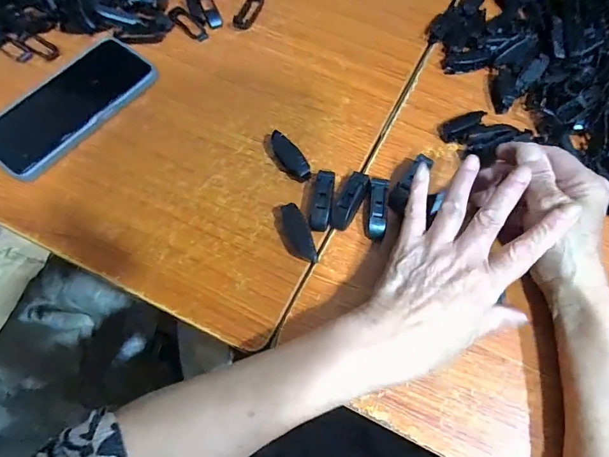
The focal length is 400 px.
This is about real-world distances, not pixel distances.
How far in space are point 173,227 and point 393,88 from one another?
0.851ft

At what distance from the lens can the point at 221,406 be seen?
0.26m

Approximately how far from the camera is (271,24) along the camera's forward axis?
459 mm

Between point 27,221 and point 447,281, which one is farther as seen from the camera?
point 27,221

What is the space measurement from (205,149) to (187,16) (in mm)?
178

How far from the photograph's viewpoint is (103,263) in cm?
35.5

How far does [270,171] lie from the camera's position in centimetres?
38.3

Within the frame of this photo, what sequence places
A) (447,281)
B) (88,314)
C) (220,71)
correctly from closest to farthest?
1. (447,281)
2. (220,71)
3. (88,314)

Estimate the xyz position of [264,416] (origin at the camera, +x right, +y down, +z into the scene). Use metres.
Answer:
(-0.024, 0.119, 0.257)

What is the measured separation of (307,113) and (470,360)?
27.4cm

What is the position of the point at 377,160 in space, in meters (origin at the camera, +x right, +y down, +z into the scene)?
(0.070, -0.065, 0.377)

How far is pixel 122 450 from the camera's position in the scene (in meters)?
0.25

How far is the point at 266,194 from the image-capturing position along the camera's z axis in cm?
37.3

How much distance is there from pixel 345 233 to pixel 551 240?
16.1 cm

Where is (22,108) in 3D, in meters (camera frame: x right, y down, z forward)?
(-0.268, -0.115, 0.412)

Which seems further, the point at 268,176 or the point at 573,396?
the point at 268,176

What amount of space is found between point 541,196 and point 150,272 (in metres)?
0.32

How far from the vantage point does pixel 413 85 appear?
1.359ft

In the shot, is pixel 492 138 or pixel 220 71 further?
pixel 220 71

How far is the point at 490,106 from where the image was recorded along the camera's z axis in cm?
39.7

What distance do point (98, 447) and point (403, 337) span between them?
0.642 ft

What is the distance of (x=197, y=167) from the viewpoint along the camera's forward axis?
38.9 cm

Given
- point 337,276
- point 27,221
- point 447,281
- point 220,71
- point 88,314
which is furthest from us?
point 88,314
